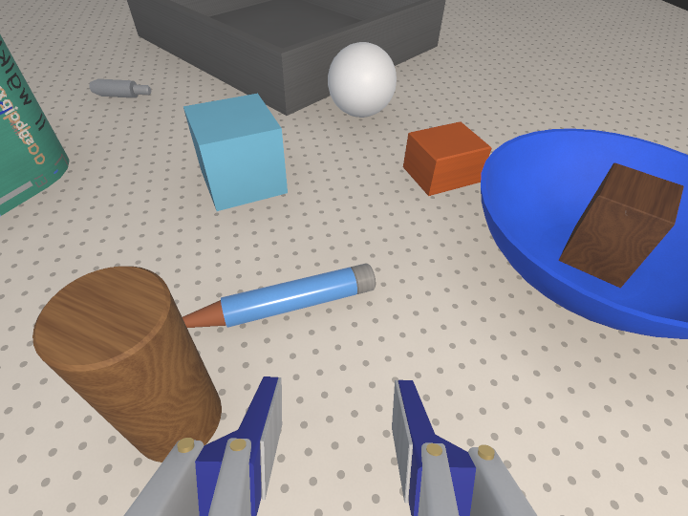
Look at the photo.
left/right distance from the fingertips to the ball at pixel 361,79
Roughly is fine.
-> Right 16 millimetres.
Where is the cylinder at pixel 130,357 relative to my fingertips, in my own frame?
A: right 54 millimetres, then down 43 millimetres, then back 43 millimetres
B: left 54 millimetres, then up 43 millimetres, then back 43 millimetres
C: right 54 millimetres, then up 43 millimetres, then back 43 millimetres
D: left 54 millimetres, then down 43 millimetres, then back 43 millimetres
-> B: left 54 millimetres, then up 43 millimetres, then back 43 millimetres
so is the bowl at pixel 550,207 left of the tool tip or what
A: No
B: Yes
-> A: No
